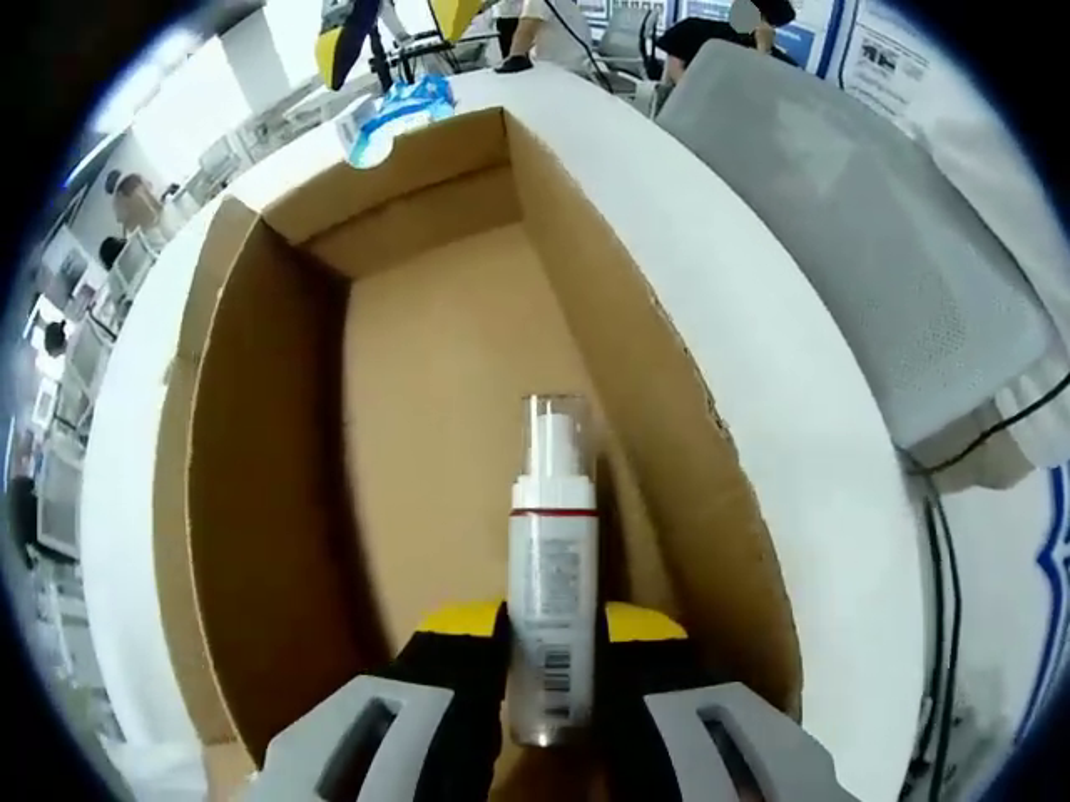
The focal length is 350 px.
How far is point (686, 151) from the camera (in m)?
0.26
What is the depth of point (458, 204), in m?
0.18
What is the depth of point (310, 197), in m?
0.13
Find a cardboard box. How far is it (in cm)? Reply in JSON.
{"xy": [373, 324], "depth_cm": 18.8}
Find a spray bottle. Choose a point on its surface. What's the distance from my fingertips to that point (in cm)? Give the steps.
Where the fingertips would meet: at (545, 575), depth: about 12.4 cm
Spray bottle: at (555, 518), depth: about 10.5 cm
Forward = object depth - fingertip depth = 10.5 - 12.4 = -1.9 cm
Right of the fingertips: about 0.4 cm
Down from the fingertips: about -2.7 cm
Distance = sqrt(forward^2 + right^2 + down^2) = sqrt((-1.9)^2 + 0.4^2 + (-2.7)^2) = 3.3 cm
